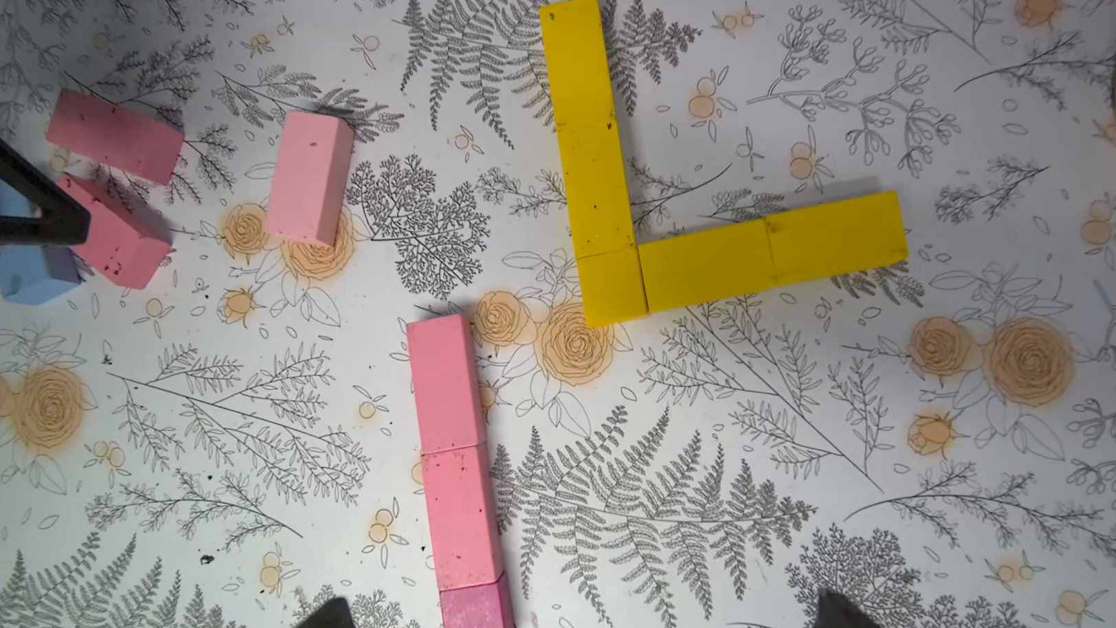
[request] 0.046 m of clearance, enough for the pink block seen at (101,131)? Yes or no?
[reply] Yes.
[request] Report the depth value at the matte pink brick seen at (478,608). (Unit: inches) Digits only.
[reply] 8.5
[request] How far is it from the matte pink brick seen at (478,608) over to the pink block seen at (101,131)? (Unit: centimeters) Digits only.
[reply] 30.5
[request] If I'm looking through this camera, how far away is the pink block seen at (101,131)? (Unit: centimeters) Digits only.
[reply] 24.7
